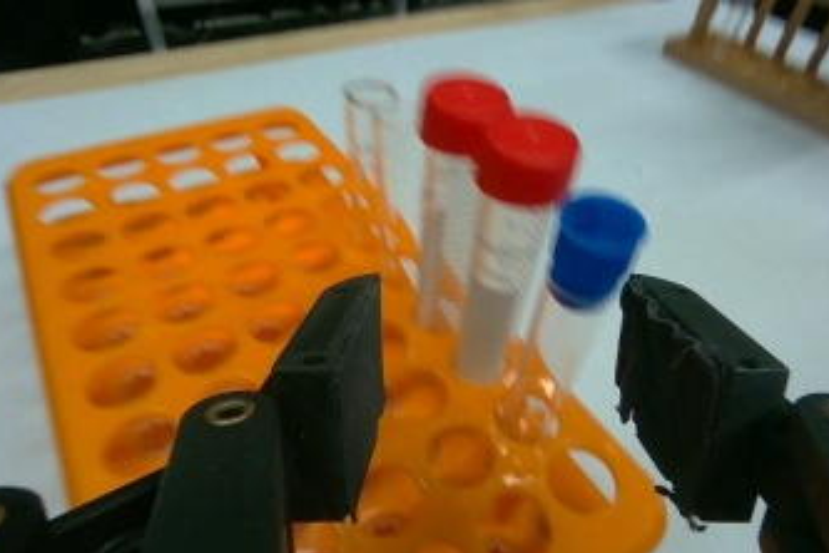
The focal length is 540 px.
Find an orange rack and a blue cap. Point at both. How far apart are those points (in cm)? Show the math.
Orange rack: at (190, 227), depth ≈ 19.8 cm
Blue cap: at (601, 222), depth ≈ 10.3 cm
Gap across the image ≈ 12.5 cm
Depth gap = 19.8 - 10.3 = 9.5 cm
Distance = √(gap across the image² + depth gap²) = √(12.5² + 9.5²) = 15.7 cm
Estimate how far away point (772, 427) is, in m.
0.07
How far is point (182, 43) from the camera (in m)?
1.80
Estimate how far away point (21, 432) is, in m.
0.19
